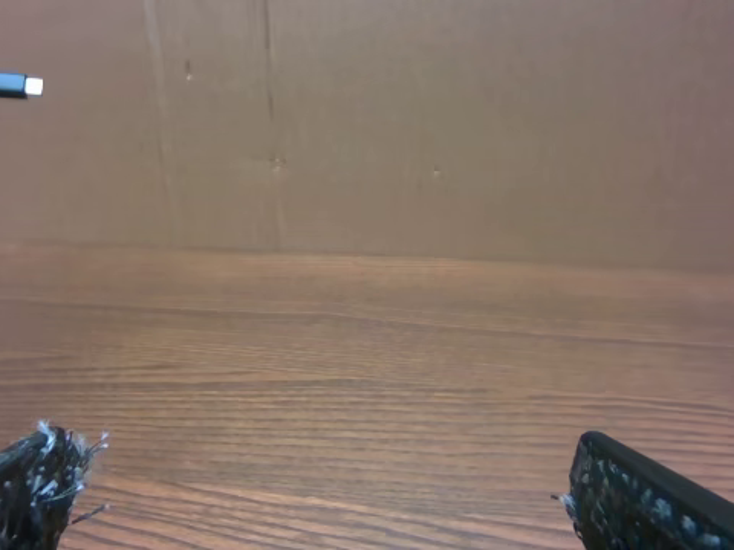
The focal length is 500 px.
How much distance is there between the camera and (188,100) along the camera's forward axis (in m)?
0.58

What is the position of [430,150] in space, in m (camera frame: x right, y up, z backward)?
(0.073, 0.146, -0.585)

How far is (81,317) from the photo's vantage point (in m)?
0.49

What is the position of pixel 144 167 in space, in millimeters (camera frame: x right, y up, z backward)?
(-289, 140, -622)

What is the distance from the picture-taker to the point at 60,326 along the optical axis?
47.9 centimetres

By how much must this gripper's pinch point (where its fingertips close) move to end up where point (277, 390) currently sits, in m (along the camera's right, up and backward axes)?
(-0.066, -0.059, -0.304)

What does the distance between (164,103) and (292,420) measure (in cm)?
43.2

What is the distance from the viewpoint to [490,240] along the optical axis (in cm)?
62.5

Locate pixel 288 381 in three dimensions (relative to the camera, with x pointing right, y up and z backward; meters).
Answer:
(-0.066, -0.088, -0.409)

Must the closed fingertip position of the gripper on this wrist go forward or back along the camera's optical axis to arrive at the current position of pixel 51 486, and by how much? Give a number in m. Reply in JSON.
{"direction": "back", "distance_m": 0.017}

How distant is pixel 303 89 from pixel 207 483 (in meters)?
0.43

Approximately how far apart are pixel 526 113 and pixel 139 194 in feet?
1.61

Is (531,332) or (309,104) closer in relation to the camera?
(531,332)

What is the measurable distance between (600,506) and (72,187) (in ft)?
2.38

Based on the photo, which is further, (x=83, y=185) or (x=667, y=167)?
(x=83, y=185)

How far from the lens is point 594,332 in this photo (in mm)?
487

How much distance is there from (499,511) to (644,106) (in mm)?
459

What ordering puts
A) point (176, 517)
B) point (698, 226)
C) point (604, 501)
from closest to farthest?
point (604, 501)
point (176, 517)
point (698, 226)

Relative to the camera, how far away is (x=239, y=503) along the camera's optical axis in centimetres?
30.1

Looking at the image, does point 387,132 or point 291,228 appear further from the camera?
point 291,228

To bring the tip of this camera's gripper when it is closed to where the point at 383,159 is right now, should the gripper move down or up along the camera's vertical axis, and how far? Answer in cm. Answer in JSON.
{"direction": "up", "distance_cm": 17.2}

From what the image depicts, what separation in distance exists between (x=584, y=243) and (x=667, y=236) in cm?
9.1

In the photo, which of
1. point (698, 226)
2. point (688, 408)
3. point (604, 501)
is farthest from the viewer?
point (698, 226)

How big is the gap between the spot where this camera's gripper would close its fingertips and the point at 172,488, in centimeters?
26.4

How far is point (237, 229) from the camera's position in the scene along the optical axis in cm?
64.9

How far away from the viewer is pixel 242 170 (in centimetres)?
61.4

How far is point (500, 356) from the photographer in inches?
17.61
